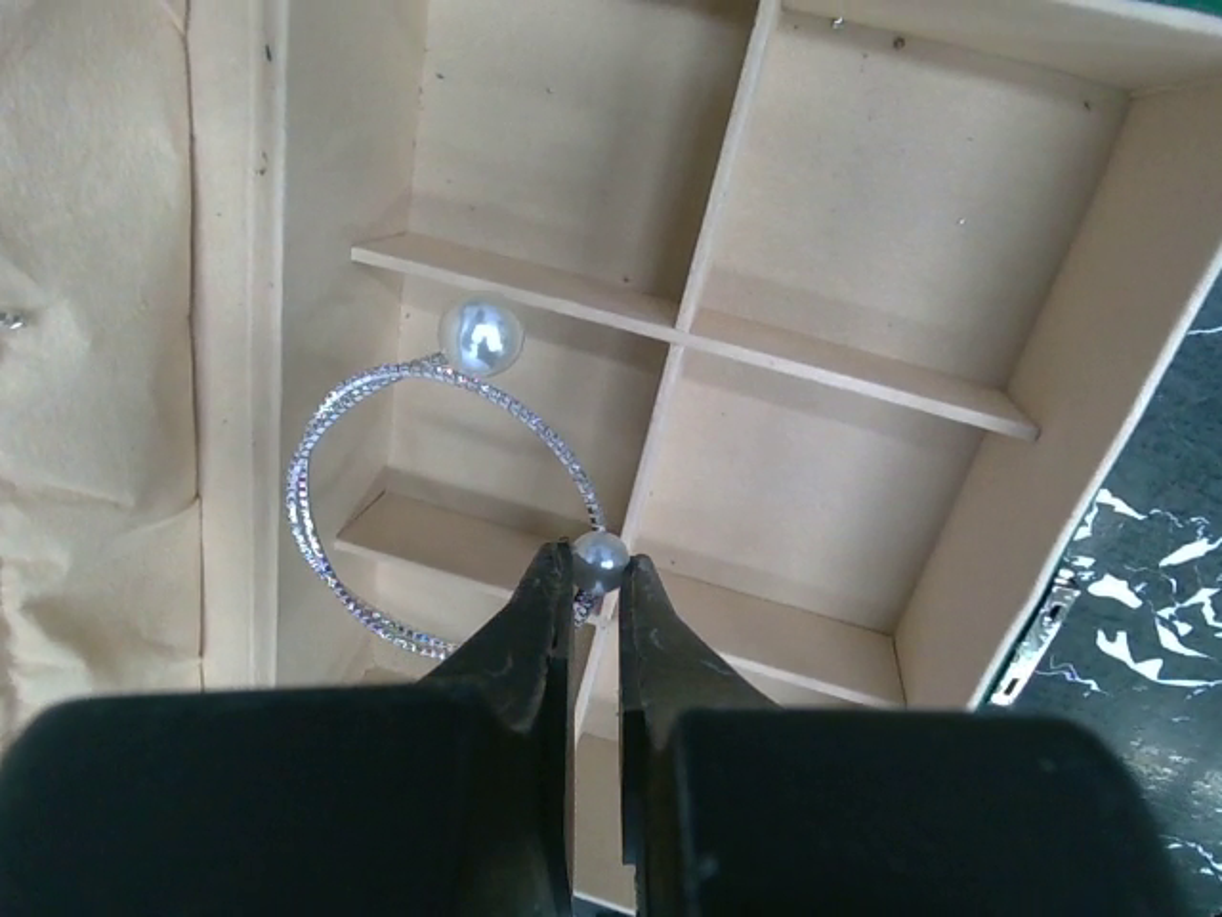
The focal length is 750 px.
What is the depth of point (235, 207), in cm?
15.0
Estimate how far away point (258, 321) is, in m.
0.16
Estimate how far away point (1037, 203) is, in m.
0.17
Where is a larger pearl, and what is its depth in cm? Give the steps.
Position in the image: (482, 333)
Endpoints: (461, 303), (502, 372)
Span in the image = √((502 − 461)² + (372 − 303)²) = 80 px
Physical span ≈ 1.4 cm
Depth = focal length × physical span / span in the image = 750 × 1.4 / 80 = 13.1 cm
